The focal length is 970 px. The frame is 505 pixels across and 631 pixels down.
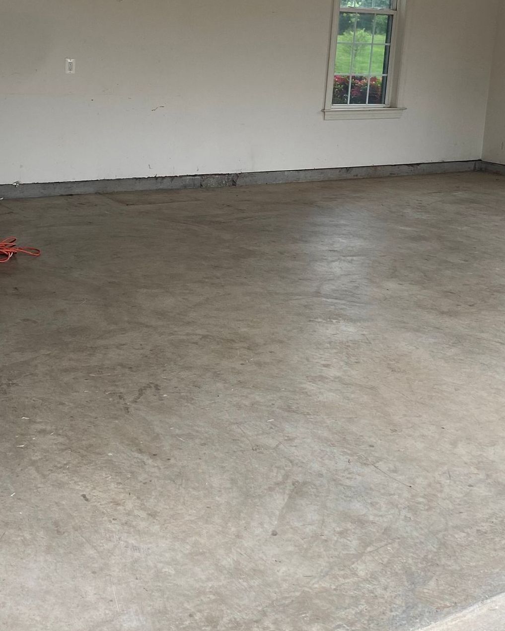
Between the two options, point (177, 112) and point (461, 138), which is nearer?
point (177, 112)

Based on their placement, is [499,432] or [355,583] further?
[499,432]

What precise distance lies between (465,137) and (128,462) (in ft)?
26.9

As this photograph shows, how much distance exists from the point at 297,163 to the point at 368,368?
5.31 metres

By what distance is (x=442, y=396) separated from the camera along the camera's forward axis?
390 cm

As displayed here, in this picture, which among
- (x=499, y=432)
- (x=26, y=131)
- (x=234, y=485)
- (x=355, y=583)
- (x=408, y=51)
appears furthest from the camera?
(x=408, y=51)

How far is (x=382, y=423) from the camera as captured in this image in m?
3.59

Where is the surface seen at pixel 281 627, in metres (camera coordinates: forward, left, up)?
(2.30, -0.07, -0.75)

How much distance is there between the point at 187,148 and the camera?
8.48 m

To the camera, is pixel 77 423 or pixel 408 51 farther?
pixel 408 51

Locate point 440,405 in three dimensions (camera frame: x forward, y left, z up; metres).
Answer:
(3.80, -0.73, -0.35)

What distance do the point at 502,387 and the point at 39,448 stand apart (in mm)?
1945

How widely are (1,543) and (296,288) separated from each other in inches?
119

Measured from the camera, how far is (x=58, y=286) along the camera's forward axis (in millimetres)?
5154

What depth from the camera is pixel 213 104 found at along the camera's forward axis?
27.9 feet

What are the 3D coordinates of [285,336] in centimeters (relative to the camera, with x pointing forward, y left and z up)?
(453, -15, -10)

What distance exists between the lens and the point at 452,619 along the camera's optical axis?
239cm

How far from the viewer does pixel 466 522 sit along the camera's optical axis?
9.47ft

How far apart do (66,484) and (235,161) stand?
6.16 m

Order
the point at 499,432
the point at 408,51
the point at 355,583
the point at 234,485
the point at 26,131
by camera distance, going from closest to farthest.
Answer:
the point at 355,583 < the point at 234,485 < the point at 499,432 < the point at 26,131 < the point at 408,51

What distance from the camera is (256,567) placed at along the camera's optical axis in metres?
2.57

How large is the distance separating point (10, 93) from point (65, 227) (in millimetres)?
1479

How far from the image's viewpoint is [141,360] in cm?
411
